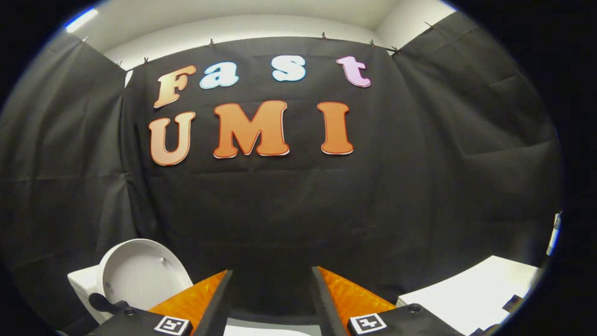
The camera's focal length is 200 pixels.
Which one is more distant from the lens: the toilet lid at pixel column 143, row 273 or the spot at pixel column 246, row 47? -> the spot at pixel column 246, row 47
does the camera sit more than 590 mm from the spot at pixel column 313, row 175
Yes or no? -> yes
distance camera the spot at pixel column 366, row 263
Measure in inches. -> 38.2 in
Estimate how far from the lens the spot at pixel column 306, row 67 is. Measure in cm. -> 112.1 cm
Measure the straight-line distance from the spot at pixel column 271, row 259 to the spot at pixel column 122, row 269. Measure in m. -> 0.803 m
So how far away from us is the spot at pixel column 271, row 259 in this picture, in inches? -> 37.5 in
